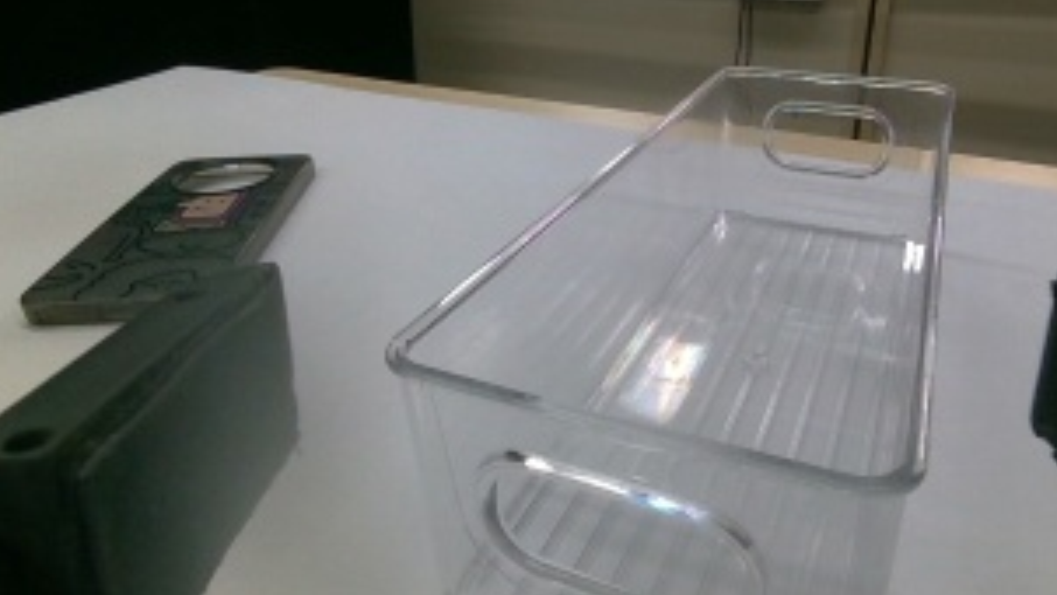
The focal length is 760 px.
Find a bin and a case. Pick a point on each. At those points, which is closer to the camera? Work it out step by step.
Bin: at (694, 344), depth ≈ 27.7 cm
Case: at (173, 236), depth ≈ 34.0 cm
Comparison: 27.7 < 34.0
Answer: bin
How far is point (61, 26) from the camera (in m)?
1.22
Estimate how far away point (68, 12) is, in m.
1.22
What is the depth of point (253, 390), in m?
0.08
